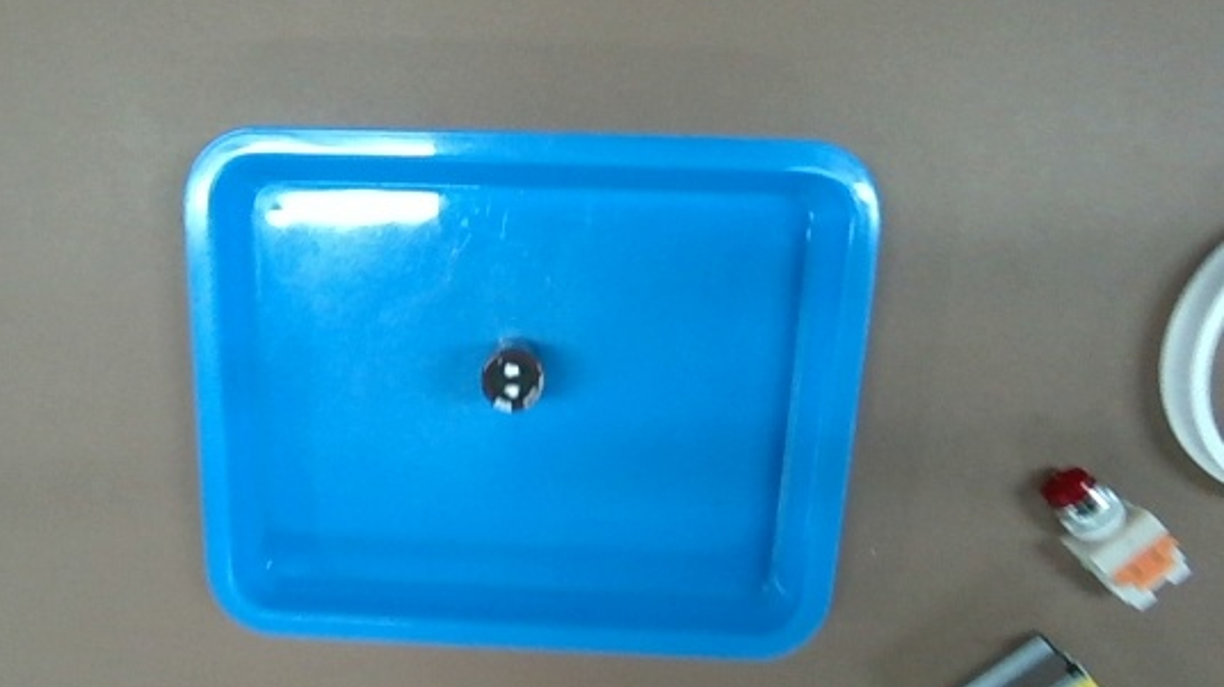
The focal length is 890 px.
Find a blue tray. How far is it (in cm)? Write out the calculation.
Location: (291, 560)
Opposite edges: (195, 385), (857, 401)
Apparent size = sqrt((857 - 195)**2 + (401 - 385)**2) = 662 px
Actual size ~ 33.7 cm
Distance from the camera = focal length * actual size / apparent size = 890 * 33.7 / 662 = 45.3 cm
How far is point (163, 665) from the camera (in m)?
0.522
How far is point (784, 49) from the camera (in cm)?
42.4
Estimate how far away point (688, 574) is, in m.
0.495
